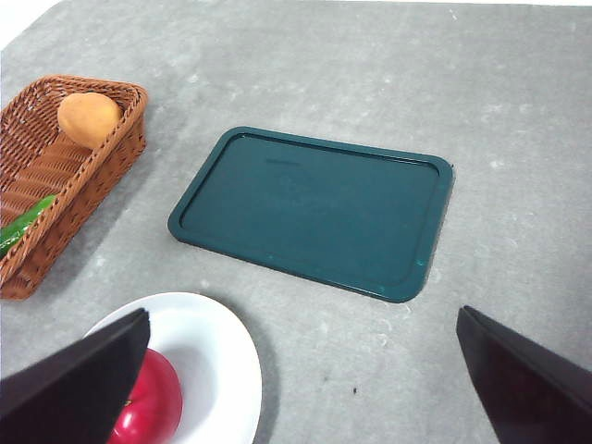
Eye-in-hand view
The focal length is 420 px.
With only the camera's flash lighting them and equally reflective surfaces, which should I tell someone will look dimmer, the green pepper at (11,233) or the tomato at (149,420)? -> The green pepper.
If a fog effect that thickens with distance were added to this image, which of the green pepper at (11,233) or the tomato at (149,420) would stay more clearly visible? -> The tomato.
To close the horizontal gap between the green pepper at (11,233) and the gripper by moving only the green pepper at (11,233), should it be shifted right or left? -> Right.
To slide the green pepper at (11,233) horizontally in the image until it touches the tomato at (149,420), which way does the green pepper at (11,233) move, left or right? -> Right.
